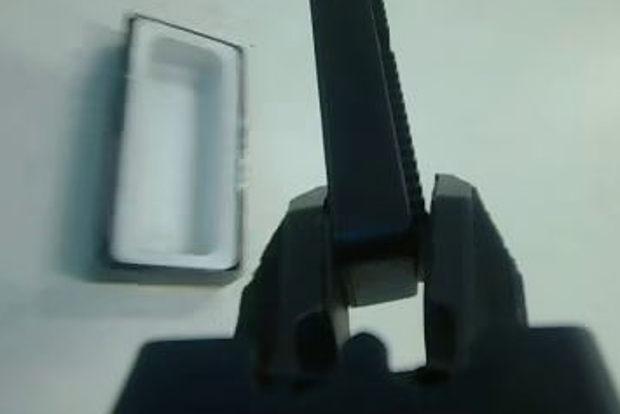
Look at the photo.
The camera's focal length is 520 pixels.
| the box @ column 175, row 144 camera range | 22.7 cm |
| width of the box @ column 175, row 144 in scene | 4.7 cm |
